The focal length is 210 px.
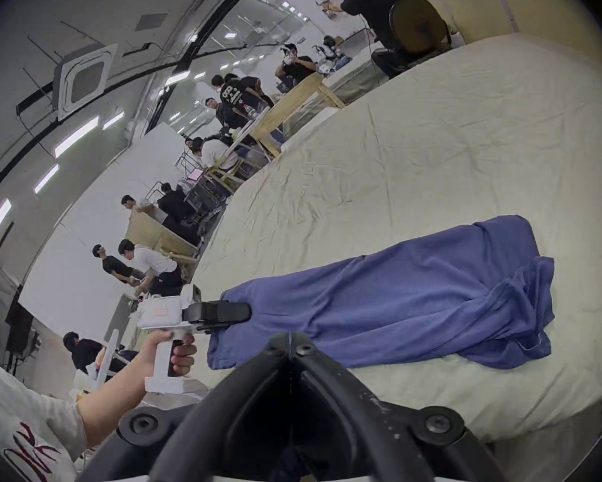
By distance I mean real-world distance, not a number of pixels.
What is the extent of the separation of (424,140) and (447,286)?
1.152ft

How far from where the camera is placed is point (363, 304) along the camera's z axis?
0.283 m

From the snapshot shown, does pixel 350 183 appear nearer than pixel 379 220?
No

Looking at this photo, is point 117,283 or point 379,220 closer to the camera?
point 379,220

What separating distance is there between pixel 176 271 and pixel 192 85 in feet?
21.658

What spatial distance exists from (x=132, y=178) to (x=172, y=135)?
2102 millimetres

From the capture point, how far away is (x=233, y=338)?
34.6 cm

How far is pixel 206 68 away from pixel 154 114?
2.459m

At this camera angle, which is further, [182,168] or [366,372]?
[182,168]

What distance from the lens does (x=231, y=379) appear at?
0.064m

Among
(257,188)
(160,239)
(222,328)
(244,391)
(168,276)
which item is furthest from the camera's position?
(160,239)

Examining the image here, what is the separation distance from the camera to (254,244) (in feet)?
2.298

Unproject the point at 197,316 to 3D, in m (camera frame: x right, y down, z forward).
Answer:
(-0.178, 0.131, 0.325)

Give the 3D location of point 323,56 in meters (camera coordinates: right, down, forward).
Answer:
(0.671, -5.060, 4.364)

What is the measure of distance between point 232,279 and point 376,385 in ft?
1.836

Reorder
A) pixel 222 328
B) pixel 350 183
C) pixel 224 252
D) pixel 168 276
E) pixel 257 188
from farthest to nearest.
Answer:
1. pixel 168 276
2. pixel 257 188
3. pixel 224 252
4. pixel 350 183
5. pixel 222 328

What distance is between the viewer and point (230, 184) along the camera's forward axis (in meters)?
3.609

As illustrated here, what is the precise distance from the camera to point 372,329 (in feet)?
0.844

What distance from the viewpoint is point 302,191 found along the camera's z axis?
67.0 cm

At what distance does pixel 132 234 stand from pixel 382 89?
412.5 centimetres

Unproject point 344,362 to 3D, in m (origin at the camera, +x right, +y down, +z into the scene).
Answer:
(0.060, 0.165, 0.256)

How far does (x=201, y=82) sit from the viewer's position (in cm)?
532.8

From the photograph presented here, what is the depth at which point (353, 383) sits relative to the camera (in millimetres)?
63
